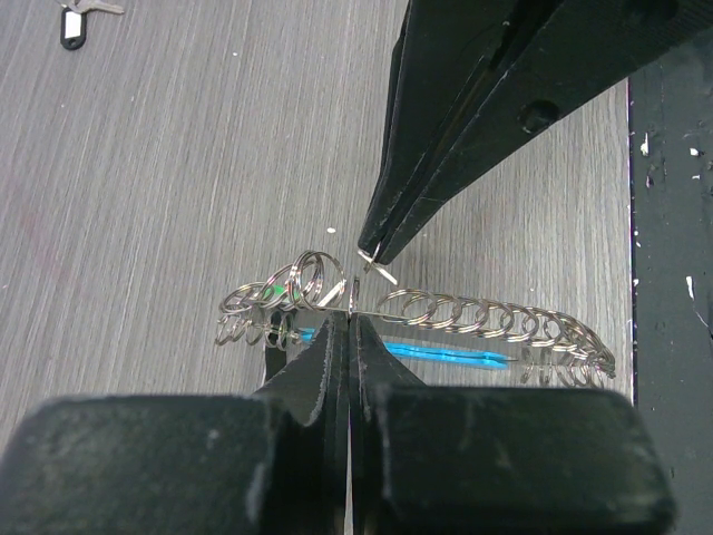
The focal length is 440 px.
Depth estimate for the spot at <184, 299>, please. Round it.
Estimated at 0.30 meters.
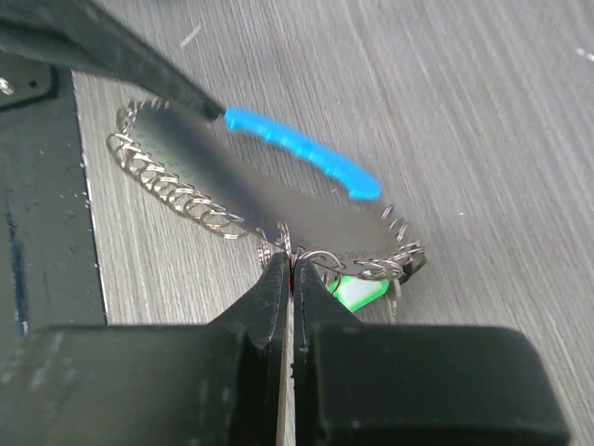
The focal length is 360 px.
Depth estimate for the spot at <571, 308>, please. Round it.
Estimated at 0.22 meters.
